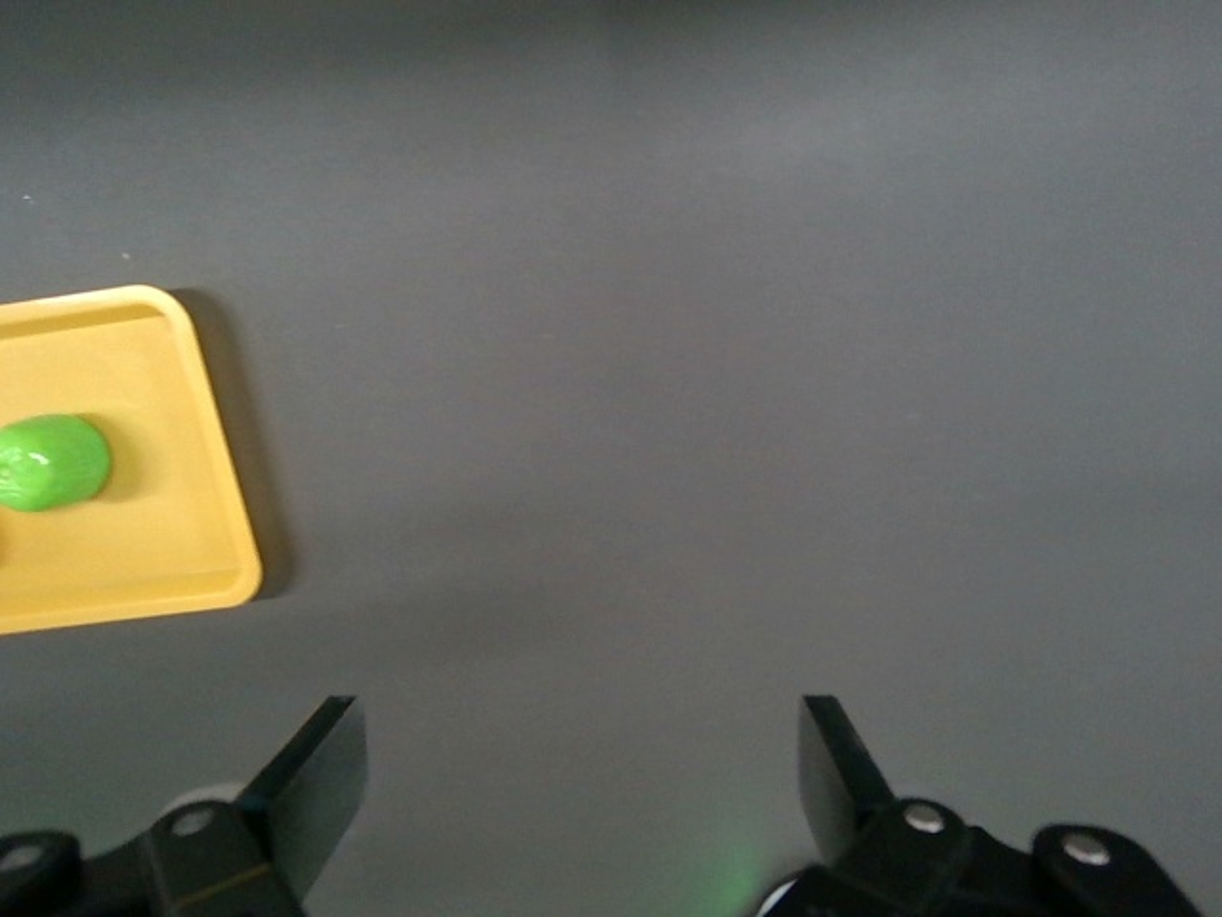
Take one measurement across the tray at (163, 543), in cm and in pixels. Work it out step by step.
Real size ≈ 26.5 cm
Edges: (94, 292), (132, 617)
Size in pixels = √((132 - 94)² + (617 - 292)²) = 327 px
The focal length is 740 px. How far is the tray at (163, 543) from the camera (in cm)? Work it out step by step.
Distance = focal length · real size / size in pixels = 740 · 26.5 / 327 = 60.0 cm
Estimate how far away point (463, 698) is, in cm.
65.7
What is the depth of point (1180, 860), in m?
0.676
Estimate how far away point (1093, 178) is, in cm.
52.9
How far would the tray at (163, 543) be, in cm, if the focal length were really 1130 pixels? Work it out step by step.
Distance = focal length · real size / size in pixels = 1130 · 26.5 / 327 = 91.6 cm
